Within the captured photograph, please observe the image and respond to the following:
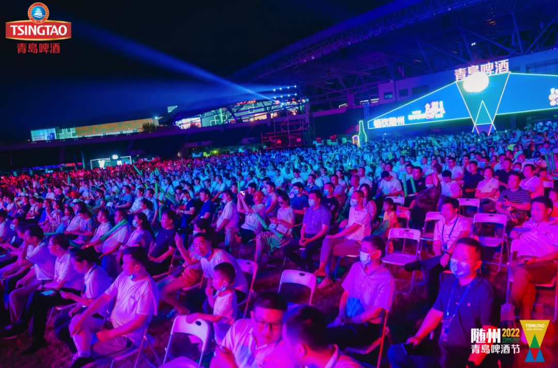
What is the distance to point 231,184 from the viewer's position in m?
8.65

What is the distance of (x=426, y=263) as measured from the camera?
3379 millimetres

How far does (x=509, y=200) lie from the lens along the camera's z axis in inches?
186

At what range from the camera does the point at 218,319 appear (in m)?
2.74

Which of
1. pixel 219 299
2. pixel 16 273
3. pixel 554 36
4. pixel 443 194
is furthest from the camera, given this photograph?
pixel 554 36

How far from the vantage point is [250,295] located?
144 inches

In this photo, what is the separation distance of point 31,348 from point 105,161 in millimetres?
32508

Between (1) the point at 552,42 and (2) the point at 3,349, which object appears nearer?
(2) the point at 3,349

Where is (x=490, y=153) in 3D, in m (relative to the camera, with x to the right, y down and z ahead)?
(6.99, -1.02, 10.69)

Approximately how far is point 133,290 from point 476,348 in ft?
9.02

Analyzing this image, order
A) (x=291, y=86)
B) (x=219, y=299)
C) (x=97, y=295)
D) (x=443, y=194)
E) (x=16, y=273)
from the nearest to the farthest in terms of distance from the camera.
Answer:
(x=219, y=299) → (x=97, y=295) → (x=16, y=273) → (x=443, y=194) → (x=291, y=86)

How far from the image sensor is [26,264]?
455cm

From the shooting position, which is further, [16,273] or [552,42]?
[552,42]

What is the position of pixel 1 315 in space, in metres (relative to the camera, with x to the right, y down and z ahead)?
(-3.69, 1.74, 4.30)

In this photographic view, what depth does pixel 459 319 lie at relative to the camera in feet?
7.20

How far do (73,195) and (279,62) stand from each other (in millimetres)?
16251

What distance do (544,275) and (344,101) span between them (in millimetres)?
32326

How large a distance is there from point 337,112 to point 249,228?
1168 inches

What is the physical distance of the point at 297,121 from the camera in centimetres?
3125

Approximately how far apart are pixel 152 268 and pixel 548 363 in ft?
14.2

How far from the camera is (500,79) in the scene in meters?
18.2

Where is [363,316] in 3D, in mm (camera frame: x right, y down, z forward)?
(677, 1057, 2590)

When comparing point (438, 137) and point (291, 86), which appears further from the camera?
point (291, 86)
